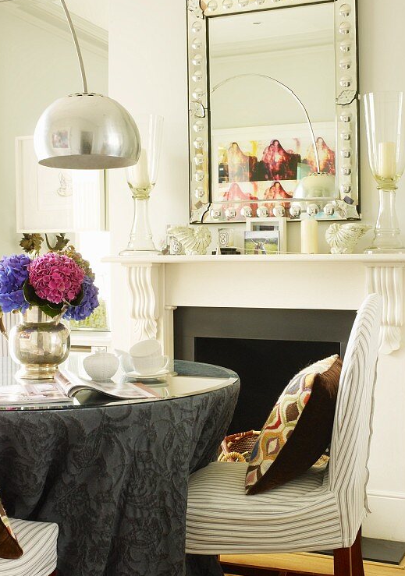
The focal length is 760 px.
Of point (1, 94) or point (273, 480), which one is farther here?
point (1, 94)

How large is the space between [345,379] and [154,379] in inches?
26.4

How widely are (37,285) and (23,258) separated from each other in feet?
0.40

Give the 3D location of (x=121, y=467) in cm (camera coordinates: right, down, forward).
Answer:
(-21, 47, 200)

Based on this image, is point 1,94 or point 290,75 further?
point 1,94

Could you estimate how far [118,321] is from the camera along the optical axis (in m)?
3.93

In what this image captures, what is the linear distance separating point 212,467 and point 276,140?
176 cm

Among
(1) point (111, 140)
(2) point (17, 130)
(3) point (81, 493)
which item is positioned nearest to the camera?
(3) point (81, 493)

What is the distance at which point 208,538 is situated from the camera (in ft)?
6.67

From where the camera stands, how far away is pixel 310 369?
2.21m

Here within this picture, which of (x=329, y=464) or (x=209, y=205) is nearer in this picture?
(x=329, y=464)

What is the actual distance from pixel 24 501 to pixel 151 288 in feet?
6.09

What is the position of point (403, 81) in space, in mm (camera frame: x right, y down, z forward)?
(894, -921, 3377)

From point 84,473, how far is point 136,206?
198 centimetres

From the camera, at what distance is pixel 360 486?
2095 mm

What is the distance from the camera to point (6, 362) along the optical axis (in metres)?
2.87

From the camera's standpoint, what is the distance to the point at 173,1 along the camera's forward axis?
3881mm

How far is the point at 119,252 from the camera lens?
395cm

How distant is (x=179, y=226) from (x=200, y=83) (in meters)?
0.72

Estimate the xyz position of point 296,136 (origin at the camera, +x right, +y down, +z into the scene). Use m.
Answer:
(0.44, -0.72, 3.57)

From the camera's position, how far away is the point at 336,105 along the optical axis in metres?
3.49

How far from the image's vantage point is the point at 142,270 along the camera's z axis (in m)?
3.74

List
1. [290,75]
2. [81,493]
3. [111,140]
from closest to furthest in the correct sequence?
[81,493] → [111,140] → [290,75]
